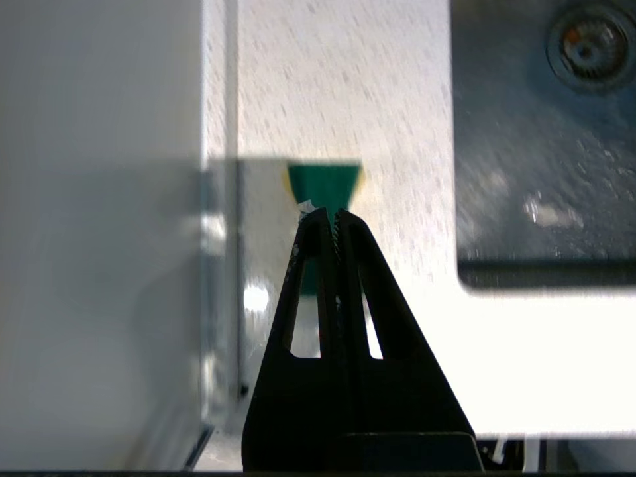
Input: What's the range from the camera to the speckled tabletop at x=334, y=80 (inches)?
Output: I'd say 12.7 inches.
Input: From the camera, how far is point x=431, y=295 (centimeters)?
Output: The camera is 30.1 centimeters from point x=431, y=295.
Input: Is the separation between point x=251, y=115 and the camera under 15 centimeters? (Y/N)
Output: N
